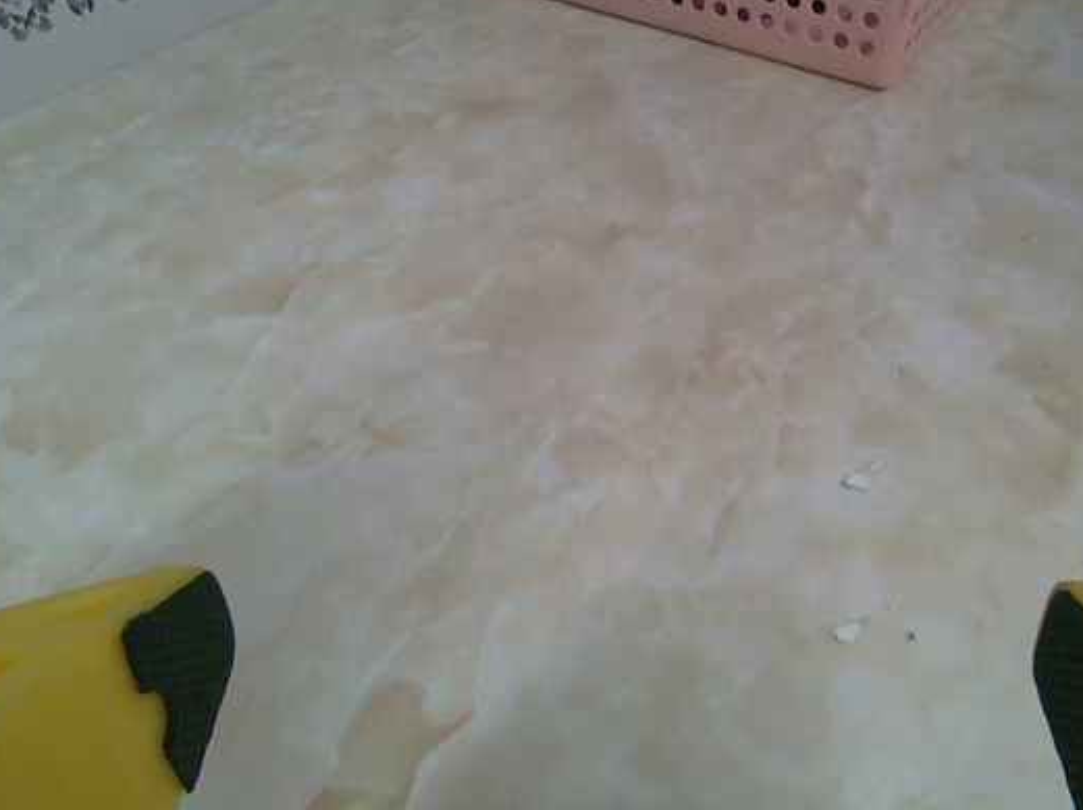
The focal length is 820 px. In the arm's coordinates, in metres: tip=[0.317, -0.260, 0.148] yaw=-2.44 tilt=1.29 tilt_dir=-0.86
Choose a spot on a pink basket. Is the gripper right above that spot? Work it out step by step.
Pink basket: at (842, 1)
Where the gripper would land: below the image
Offset right in the image ≈ 0.104 m
Offset up in the image ≈ 0.370 m
Image right, in the arm's axes = (cos(yaw), sin(yaw)) = (cos(-2.44), sin(-2.44)) = (-0.764, -0.645)
Image up, in the arm's axes = (-sin(yaw), cos(yaw)) = (0.645, -0.764)
Move = offset right × image right + offset up × image up = 0.104 × (-0.764, -0.645) + 0.370 × (0.645, -0.764) = (0.159, -0.350) m
Target = tip + move = (0.317, -0.260) + (0.159, -0.350) = (0.476, -0.610) m
Length of the move = √(0.159² + (-0.350)²) = 0.384 m
Lined up (within 0.02 m)? 0.384 ≥ 0.02, so no
